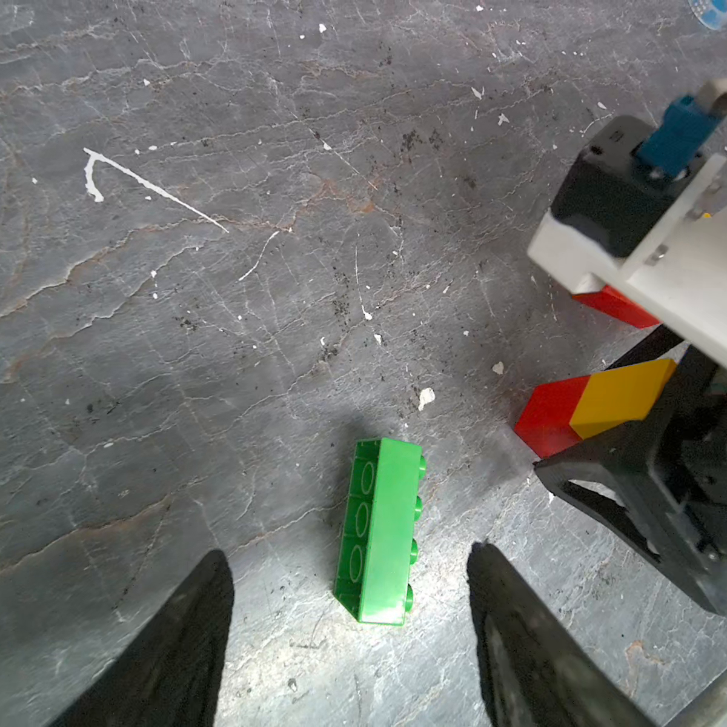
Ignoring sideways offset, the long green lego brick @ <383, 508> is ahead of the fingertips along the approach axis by 5.3 centimeters.
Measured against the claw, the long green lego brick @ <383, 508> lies right.
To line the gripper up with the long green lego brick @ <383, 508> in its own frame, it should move 1.2 centimeters to the right and 3.6 centimeters down.
